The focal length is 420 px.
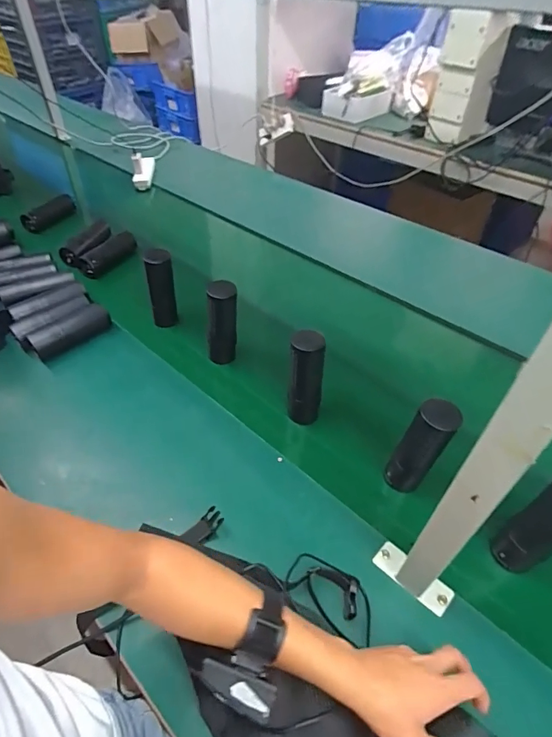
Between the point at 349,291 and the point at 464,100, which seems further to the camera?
the point at 464,100

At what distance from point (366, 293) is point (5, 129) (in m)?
2.314

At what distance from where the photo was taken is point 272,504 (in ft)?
2.071

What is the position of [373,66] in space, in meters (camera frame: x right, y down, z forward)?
(0.381, -1.212, 1.814)

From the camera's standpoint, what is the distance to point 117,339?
85.3 cm

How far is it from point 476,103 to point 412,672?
5.929ft

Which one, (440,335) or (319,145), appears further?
(319,145)

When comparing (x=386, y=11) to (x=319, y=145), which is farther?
(x=386, y=11)

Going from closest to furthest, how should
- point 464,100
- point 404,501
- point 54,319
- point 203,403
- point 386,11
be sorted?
point 404,501, point 203,403, point 54,319, point 464,100, point 386,11

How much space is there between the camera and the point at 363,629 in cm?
51.7

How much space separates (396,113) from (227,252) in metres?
1.202

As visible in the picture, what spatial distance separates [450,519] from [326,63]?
2.305 m

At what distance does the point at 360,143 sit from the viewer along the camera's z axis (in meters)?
1.884

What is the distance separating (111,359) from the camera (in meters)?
0.825

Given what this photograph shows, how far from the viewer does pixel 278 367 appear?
0.833m

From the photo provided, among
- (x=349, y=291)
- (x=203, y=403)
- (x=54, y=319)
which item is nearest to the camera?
(x=203, y=403)

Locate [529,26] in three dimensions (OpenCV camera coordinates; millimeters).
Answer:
(788, -1071, 1459)

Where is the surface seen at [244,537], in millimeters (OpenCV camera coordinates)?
(-47, 242, 589)

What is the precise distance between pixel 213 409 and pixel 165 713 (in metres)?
0.445

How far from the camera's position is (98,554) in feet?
1.029

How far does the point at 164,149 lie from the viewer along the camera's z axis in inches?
68.43

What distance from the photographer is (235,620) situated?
0.370m

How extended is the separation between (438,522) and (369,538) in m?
0.187
